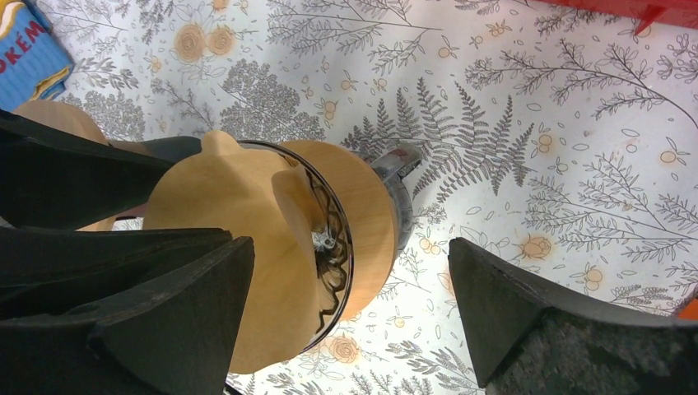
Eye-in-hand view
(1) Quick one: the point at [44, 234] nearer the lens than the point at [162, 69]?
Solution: Yes
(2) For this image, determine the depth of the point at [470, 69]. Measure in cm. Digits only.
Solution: 28.4
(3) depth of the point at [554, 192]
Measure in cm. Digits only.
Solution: 27.1
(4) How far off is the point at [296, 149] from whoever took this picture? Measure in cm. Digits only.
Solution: 22.3
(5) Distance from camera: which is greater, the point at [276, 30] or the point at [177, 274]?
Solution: point at [276, 30]
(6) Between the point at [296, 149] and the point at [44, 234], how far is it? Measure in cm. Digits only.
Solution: 13.6
